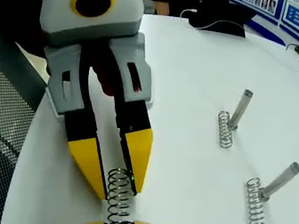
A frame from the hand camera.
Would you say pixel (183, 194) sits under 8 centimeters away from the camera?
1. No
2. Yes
1.
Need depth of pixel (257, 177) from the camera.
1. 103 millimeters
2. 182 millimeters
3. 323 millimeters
2.
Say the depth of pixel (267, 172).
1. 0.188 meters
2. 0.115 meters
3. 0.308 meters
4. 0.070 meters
1.
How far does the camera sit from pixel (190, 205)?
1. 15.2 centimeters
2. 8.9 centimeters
1.
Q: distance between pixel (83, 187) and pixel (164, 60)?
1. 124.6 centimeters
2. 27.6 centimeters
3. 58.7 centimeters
2.
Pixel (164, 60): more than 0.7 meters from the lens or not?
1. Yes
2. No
2.
